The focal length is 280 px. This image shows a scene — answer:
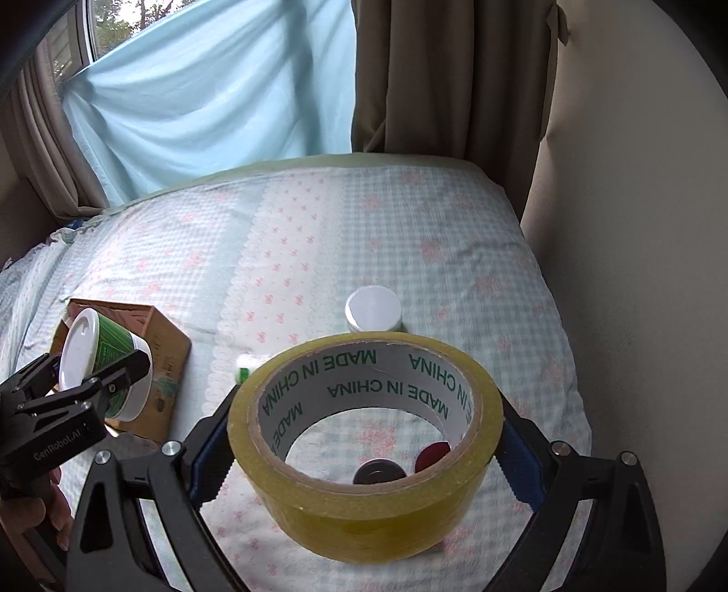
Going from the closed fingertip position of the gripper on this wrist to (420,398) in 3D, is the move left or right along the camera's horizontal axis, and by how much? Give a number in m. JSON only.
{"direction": "right", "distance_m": 0.026}

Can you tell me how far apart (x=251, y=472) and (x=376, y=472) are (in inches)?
7.95

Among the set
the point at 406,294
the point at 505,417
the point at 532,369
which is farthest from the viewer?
the point at 406,294

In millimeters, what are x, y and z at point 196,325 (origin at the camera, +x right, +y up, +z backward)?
(-262, -22, -380)

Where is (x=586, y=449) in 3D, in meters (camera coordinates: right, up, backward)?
(0.287, -0.179, -0.242)

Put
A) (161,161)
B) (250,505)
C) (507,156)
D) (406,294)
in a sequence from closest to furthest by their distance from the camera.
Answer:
(250,505)
(406,294)
(507,156)
(161,161)

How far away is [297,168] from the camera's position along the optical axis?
22.98 inches

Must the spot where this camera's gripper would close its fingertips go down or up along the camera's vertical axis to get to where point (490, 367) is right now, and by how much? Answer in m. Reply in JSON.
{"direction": "down", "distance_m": 0.033}

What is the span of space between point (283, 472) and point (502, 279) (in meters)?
0.414

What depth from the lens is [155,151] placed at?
0.731 m

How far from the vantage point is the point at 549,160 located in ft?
1.635

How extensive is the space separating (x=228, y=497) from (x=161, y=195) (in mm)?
814

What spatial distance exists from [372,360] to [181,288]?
44.9 centimetres

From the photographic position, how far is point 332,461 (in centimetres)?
27.7

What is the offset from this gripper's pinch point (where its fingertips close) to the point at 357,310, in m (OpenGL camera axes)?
(-0.009, 0.038, -0.205)

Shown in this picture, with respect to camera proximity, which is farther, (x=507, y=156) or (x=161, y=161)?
(x=161, y=161)

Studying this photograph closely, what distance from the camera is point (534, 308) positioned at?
14.41 inches

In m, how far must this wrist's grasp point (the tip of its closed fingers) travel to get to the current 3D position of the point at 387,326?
0.192

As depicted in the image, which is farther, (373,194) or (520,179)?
(520,179)

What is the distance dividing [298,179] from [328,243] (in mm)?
228

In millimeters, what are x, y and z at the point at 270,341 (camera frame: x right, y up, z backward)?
(-126, -40, -361)

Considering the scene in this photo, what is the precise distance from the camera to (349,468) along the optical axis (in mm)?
272

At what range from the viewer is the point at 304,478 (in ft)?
0.211

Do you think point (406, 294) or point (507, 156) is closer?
point (406, 294)

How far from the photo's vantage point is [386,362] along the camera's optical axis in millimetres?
127

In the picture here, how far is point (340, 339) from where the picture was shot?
0.411 feet

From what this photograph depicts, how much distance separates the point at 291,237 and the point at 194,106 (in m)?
0.741
